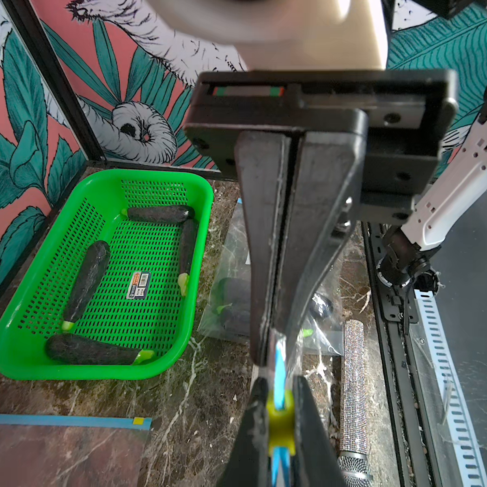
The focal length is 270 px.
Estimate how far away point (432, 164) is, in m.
0.099
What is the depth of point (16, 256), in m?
0.581
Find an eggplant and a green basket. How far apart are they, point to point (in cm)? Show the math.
Eggplant: at (94, 266), depth: about 51.8 cm
Green basket: at (151, 323), depth: about 49.6 cm
Difference across the image: about 15.2 cm
Depth difference = 51.8 - 49.6 = 2.2 cm
Straight-line distance = sqrt(difference across the image^2 + depth difference^2) = sqrt(15.2^2 + 2.2^2) = 15.4 cm
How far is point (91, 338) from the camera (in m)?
0.474
